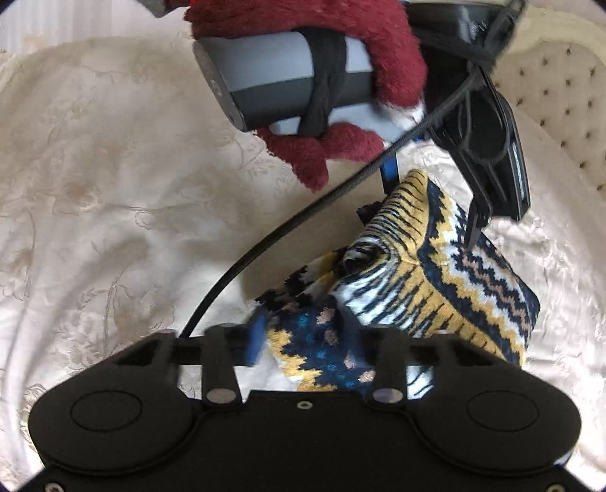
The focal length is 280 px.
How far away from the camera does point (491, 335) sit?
187 millimetres

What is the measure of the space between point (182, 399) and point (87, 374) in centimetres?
3.0

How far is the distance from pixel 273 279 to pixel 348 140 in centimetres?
12.6

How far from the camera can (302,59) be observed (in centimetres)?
9.1

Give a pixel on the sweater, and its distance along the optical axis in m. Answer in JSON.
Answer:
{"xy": [435, 273], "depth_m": 0.204}

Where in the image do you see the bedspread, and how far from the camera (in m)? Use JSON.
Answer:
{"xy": [94, 189], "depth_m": 0.208}

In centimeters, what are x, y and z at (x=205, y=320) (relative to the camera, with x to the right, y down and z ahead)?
(-7.1, 4.9, 18.4)

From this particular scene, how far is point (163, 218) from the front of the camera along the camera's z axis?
0.721ft

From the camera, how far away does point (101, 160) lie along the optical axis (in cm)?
22.6

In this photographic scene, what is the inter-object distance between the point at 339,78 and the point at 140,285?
0.186 metres

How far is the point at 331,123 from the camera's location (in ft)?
0.403

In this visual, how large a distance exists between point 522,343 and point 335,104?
25.4 centimetres

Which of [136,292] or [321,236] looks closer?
[136,292]

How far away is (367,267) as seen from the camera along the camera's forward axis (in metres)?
0.178

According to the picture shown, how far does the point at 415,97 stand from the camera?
0.361 ft

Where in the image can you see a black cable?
(295, 220)

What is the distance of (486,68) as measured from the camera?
0.101 m

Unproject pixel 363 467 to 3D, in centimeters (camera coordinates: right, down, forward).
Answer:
(1.0, 3.8, 3.8)

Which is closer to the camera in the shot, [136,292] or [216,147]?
[136,292]

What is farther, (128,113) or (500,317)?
(128,113)
